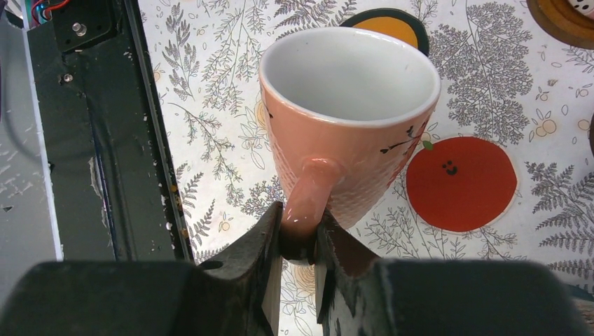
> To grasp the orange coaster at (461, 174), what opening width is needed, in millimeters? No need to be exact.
Approximately 85 mm
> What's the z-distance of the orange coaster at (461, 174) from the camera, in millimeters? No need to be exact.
Approximately 249 mm
